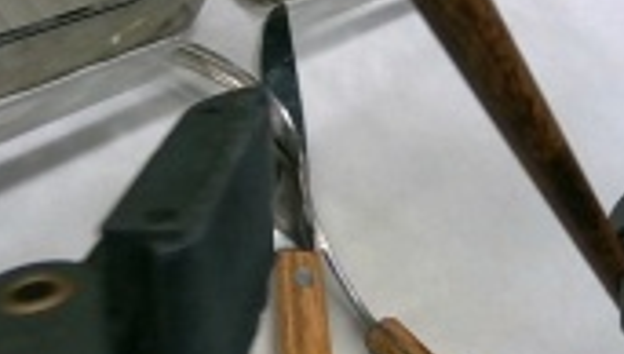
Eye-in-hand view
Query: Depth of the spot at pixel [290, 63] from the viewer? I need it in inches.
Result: 11 inches.
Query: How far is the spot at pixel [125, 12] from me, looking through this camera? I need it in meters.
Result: 0.23 meters.
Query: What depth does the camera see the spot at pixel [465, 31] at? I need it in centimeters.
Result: 8 centimeters.
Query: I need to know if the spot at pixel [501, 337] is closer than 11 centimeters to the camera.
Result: No.
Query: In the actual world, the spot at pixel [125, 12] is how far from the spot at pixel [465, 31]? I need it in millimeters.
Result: 163 millimeters.
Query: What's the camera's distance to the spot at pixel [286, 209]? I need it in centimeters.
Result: 24 centimeters.
